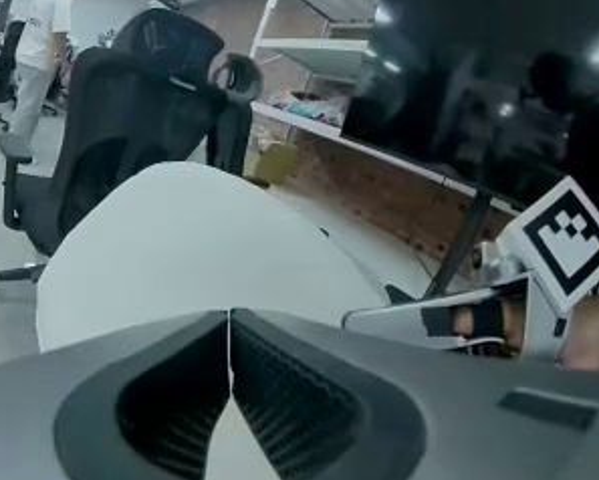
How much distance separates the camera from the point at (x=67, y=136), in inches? 22.5 in
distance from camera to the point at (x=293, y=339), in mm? 93 mm
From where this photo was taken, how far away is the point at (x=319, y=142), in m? 2.212 m
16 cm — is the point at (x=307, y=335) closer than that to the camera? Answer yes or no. Yes
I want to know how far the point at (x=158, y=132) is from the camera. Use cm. 77.4 cm
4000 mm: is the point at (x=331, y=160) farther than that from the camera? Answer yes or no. No
